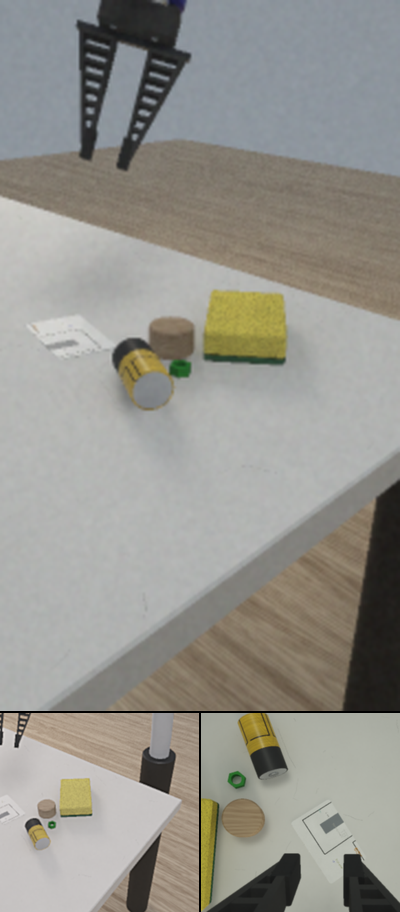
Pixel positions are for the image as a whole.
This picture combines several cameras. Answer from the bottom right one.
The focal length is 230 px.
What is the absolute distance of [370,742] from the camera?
291 mm

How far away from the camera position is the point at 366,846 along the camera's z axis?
27.8 centimetres

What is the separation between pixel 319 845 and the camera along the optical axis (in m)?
0.273

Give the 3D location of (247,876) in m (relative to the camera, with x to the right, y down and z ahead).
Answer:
(-0.056, 0.070, 0.267)

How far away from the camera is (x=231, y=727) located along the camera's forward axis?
28.1 cm

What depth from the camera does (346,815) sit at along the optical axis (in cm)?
28.0

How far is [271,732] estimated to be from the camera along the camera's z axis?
0.255 m

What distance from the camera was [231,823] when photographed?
246mm

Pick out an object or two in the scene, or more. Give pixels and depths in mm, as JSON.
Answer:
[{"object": "cylinder", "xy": [243, 818], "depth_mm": 247}, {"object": "nut", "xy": [234, 775], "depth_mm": 270}, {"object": "card", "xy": [327, 839], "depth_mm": 275}, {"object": "battery", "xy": [262, 745], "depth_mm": 247}]

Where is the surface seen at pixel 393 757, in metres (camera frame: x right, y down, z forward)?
(0.120, -0.072, 0.291)

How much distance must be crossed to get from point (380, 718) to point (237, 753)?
18.1 centimetres

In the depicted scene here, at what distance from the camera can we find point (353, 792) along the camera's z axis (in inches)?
11.14
